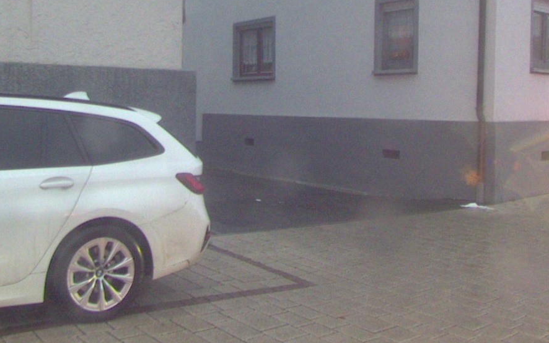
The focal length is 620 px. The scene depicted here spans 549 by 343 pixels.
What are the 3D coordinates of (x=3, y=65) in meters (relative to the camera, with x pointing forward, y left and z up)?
(5.46, 2.53, 0.94)

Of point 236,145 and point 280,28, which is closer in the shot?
point 280,28

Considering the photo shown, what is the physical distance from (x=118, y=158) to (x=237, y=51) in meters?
11.6

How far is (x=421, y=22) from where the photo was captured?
37.0ft

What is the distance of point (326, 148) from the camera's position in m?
13.1

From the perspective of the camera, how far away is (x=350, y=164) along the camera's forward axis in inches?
498

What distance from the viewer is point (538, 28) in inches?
458

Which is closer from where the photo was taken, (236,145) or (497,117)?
(497,117)

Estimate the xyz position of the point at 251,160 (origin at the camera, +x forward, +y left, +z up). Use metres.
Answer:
(15.00, 0.57, 0.25)

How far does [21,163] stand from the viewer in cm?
365

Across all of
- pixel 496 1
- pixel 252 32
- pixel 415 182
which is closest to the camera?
pixel 496 1

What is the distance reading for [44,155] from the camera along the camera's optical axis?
3.74 m

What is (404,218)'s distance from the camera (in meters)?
8.55

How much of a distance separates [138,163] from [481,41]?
7867 mm

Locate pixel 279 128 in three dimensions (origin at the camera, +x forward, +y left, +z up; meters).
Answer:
(14.18, -0.10, 0.96)

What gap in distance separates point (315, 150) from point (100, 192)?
31.5 feet

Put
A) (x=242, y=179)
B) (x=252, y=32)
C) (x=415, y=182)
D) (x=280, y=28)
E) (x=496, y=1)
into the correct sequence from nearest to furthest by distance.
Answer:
(x=496, y=1)
(x=415, y=182)
(x=242, y=179)
(x=280, y=28)
(x=252, y=32)

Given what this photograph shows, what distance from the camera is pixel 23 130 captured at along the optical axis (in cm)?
371

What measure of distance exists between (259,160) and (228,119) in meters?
1.61

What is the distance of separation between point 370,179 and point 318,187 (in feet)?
3.46

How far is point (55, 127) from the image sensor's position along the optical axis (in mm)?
3898

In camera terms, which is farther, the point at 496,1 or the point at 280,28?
the point at 280,28

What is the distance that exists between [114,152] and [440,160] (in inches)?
317
